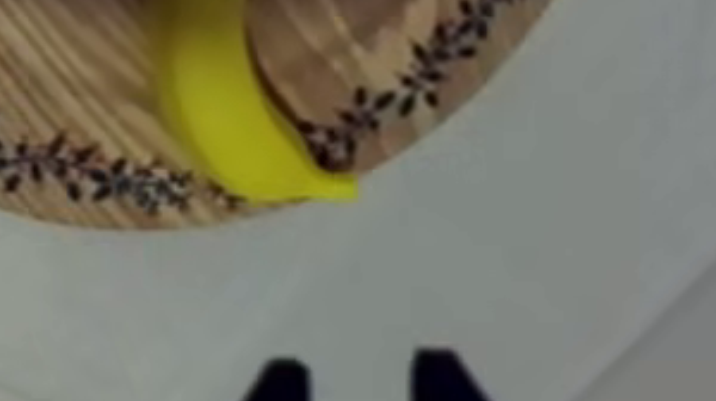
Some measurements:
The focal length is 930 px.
How far does the surface at (196,397) lie from the point of view of this shot?

0.406 m.

Between the surface at (605,316) and the surface at (261,156), which is nearer the lens?

The surface at (261,156).

What distance separates the surface at (27,10) from the camera?

0.284 m.

How far is the surface at (564,46) from me, looking through this camera?

0.367 m.

What is the Euclidean distance between the surface at (175,96) and the surface at (196,397)?

0.172 m.

What's the z-distance of the surface at (175,96) from the camera?

0.285 m.

